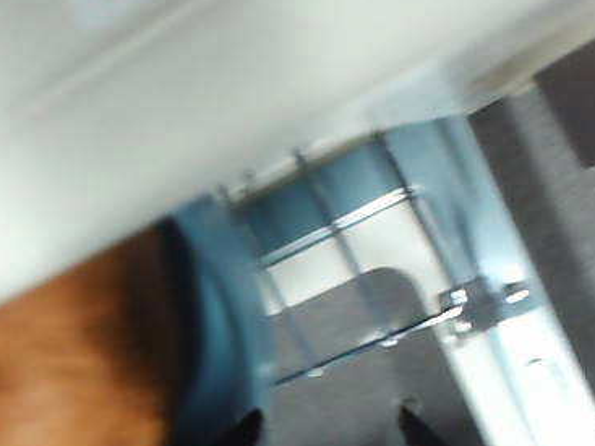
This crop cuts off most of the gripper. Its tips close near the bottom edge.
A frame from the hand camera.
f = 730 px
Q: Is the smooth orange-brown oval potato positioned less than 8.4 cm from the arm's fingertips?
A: yes
